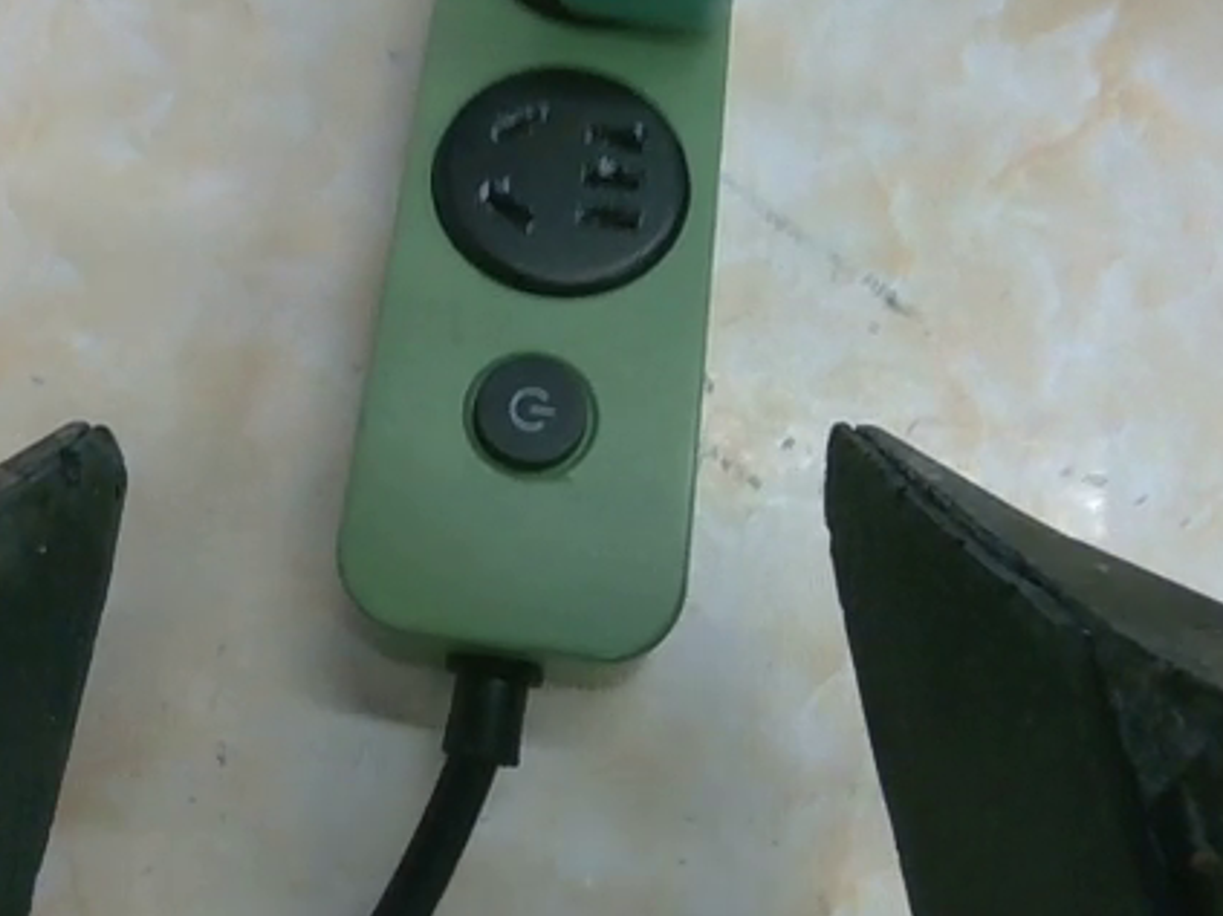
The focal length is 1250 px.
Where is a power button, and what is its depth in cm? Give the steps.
Location: (530, 417)
Edge pixels: (472, 413), (594, 413)
Size in pixels = 594 - 472 = 122 px
Physical size: about 1.6 cm
Distance from the camera = focal length * physical size / size in pixels = 1250 * 1.6 / 122 = 16.4 cm
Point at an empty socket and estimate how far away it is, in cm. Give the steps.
Location: (562, 183)
Edge pixels: (432, 183), (689, 183)
Size in pixels = 689 - 432 = 257 px
Physical size: about 3.6 cm
Distance from the camera = focal length * physical size / size in pixels = 1250 * 3.6 / 257 = 17.5 cm
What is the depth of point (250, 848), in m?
0.173
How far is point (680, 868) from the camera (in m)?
0.172
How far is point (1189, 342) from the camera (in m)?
0.202
